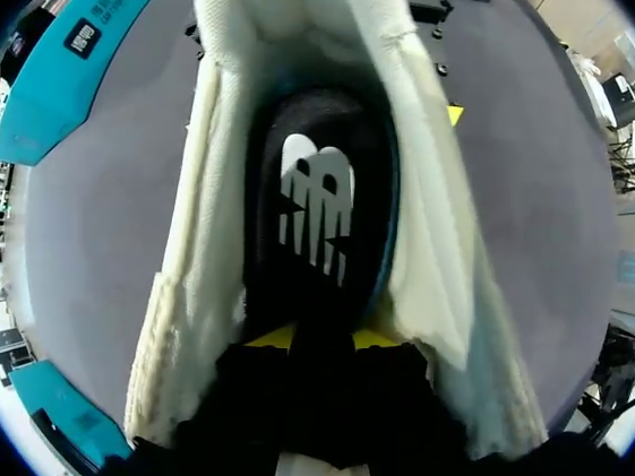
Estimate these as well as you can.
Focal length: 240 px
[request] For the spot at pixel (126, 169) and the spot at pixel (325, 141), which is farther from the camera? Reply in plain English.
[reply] The spot at pixel (126, 169) is deeper.
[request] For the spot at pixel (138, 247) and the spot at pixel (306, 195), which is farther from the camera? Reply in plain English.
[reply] The spot at pixel (138, 247) is deeper.
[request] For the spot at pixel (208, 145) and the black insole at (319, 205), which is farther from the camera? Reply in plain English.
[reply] The black insole at (319, 205) is deeper.
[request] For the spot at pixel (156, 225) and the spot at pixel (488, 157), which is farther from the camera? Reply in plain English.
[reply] The spot at pixel (156, 225) is deeper.
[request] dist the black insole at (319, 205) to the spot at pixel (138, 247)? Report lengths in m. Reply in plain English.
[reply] It comes to 0.149 m.
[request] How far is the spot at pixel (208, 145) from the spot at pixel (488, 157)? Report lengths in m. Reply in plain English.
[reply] approx 0.160 m
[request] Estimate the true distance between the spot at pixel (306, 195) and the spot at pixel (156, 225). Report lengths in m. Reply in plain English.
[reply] Roughly 0.122 m.
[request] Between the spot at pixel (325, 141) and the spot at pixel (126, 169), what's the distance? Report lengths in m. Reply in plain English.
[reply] 0.177 m
